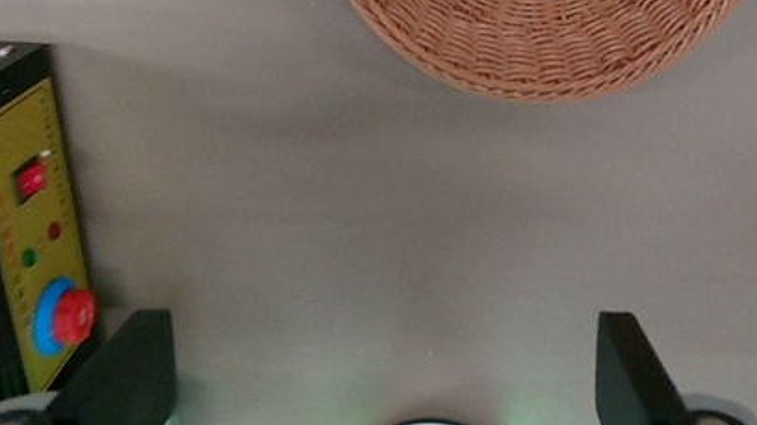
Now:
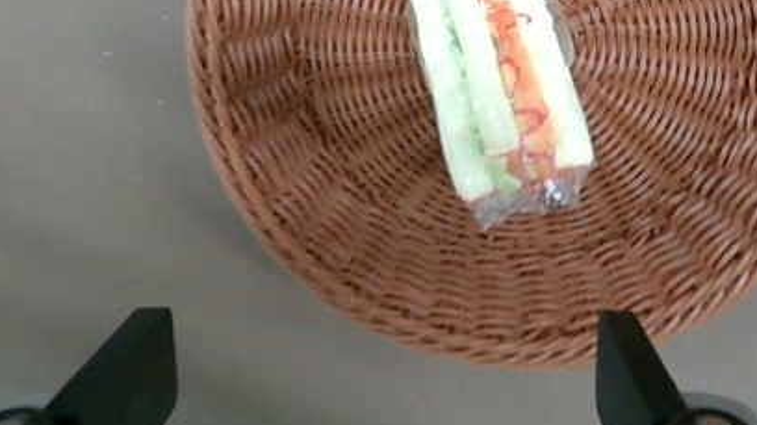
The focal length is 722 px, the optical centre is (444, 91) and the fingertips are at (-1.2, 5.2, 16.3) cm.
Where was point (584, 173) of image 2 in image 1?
out of view
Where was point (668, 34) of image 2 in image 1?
out of view
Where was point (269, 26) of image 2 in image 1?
out of view
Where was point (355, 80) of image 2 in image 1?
out of view
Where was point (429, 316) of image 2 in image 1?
[539, 78]
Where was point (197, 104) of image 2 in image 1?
out of view
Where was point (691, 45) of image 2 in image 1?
out of view
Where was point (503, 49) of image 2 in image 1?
out of view
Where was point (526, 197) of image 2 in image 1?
out of view
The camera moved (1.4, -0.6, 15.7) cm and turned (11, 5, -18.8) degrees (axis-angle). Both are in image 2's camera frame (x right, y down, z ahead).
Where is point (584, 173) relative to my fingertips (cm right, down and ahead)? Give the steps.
Match in image 1: out of view, so can't triangulate
Estimated depth ≈ 24.0 cm
Right of the camera = (x − centre x) × depth / focal length = (584 − 444) × 24.0 / 722 = 4.7 cm
Down from the camera = (y − centre y) × depth / focal length = (173 − 91) × 24.0 / 722 = 2.7 cm
Offset = (right, down, depth) − fingertips = (4.7, 2.7, 24.0) − (-1.2, 5.2, 16.3) = (5.9, -2.5, 7.7) cm
Between the fingers? no
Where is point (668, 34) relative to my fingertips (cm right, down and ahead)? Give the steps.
Match in image 1: out of view, so can't triangulate
Estimated depth ≈ 34.0 cm
Right of the camera = (x − centre x) × depth / focal length = (668 − 444) × 34.0 / 722 = 10.5 cm
Down from the camera = (y − centre y) × depth / focal length = (34 − 91) × 34.0 / 722 = -2.7 cm
Offset = (right, down, depth) − fingertips = (10.5, -2.7, 34.0) − (-1.2, 5.2, 16.3) = (11.7, -7.9, 17.7) cm
Between the fingers? no
